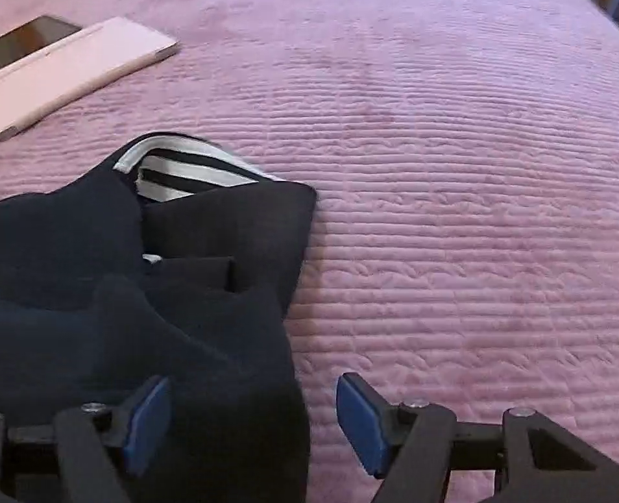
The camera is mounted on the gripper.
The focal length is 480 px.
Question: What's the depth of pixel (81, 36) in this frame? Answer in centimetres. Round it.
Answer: 55

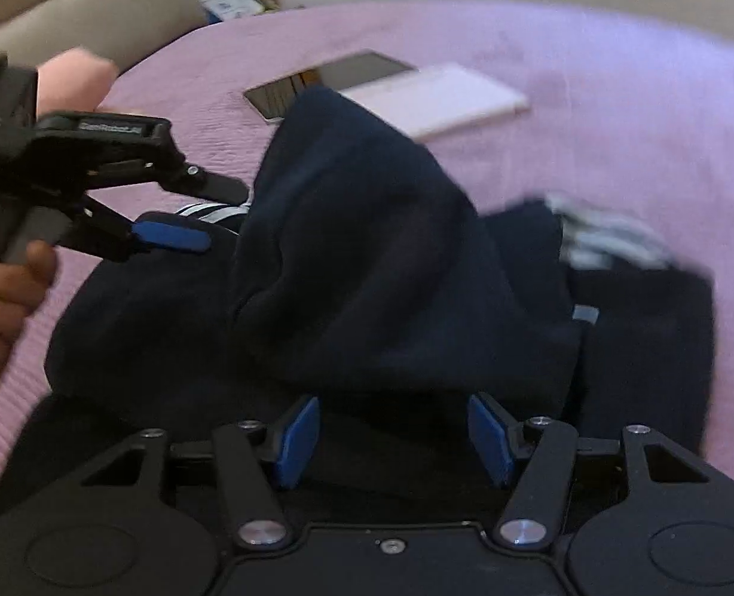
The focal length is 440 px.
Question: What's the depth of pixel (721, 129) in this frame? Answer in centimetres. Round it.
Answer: 39

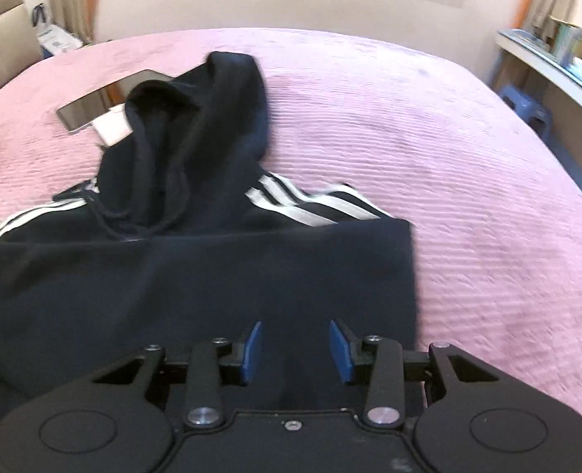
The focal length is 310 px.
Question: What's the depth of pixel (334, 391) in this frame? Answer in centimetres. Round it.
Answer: 18

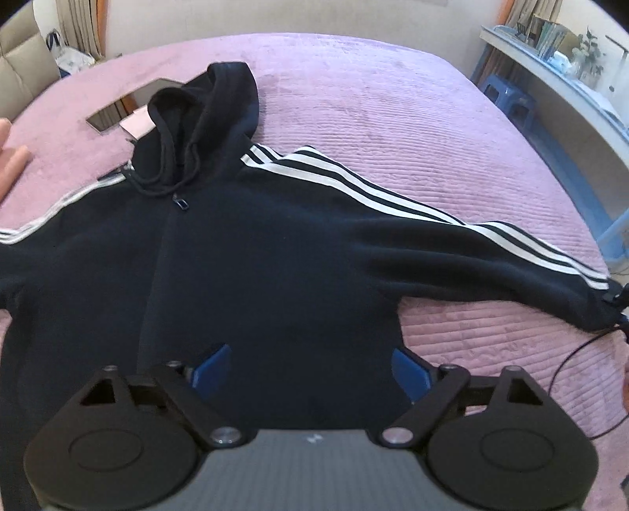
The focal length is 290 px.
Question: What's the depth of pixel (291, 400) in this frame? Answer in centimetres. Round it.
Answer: 22

